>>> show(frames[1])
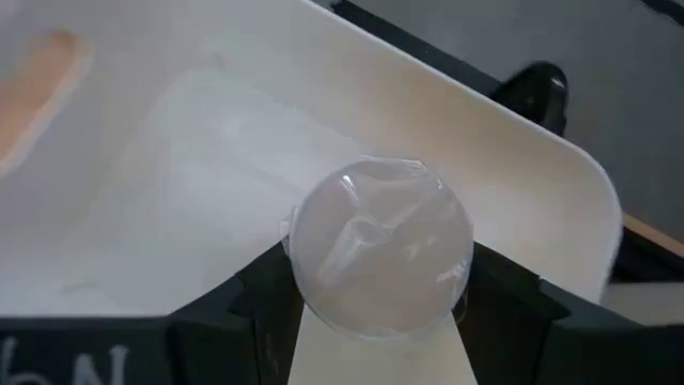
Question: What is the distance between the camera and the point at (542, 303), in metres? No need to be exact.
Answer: approximately 0.06m

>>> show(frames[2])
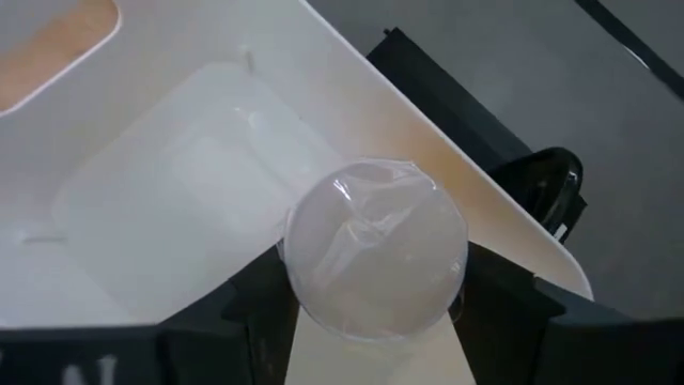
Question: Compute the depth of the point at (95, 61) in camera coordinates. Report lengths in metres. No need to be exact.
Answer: approximately 0.14m

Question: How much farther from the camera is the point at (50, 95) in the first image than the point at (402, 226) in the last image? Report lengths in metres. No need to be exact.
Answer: 0.09m

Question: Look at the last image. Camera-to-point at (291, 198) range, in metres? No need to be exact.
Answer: approximately 0.18m

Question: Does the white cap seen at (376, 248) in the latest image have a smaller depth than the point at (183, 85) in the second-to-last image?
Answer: yes

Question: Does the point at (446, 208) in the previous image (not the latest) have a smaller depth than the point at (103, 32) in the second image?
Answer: yes

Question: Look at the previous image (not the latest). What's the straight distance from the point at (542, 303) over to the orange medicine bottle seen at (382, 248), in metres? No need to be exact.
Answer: approximately 0.03m

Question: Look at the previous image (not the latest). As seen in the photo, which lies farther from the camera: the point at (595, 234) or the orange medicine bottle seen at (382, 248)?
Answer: the point at (595, 234)

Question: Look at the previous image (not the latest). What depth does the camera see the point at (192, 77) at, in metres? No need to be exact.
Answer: approximately 0.18m

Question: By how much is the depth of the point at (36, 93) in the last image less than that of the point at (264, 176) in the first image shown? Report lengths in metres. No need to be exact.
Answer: 0.05m

